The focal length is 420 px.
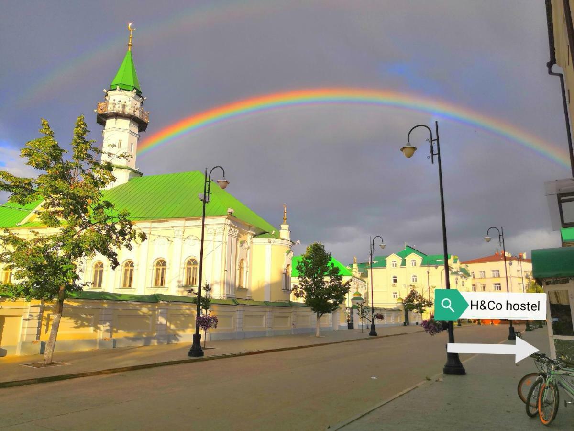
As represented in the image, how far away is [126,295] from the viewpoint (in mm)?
24641

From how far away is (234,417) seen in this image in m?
8.27

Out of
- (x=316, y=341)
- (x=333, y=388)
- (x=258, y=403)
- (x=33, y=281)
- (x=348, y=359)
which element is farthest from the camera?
(x=316, y=341)

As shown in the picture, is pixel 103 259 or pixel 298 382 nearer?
pixel 298 382

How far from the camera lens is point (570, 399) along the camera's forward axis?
351 inches

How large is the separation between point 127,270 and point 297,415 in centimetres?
3627

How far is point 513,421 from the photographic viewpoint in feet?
24.4

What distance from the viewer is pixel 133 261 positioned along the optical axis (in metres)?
40.8

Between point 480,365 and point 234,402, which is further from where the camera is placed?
point 480,365

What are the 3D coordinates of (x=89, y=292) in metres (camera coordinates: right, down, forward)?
(-10.53, 4.09, 22.61)

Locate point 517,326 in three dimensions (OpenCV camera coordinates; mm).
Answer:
(36825, 17705, 67875)

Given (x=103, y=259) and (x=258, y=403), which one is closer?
(x=258, y=403)

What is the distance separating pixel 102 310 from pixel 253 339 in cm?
1293

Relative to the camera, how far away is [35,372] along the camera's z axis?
14.3 meters

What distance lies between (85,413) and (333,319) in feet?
143

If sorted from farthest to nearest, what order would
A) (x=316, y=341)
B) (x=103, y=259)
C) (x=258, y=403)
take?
1. (x=103, y=259)
2. (x=316, y=341)
3. (x=258, y=403)

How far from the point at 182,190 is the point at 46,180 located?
28378mm

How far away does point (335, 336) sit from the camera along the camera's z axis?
38.2 m

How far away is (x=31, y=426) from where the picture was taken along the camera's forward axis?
7582mm

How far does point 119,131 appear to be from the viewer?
176 feet

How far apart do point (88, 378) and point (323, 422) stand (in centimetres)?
952

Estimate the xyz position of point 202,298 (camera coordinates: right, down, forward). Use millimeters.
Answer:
(-5065, 4950, 25469)

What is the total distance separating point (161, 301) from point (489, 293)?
71.2 feet
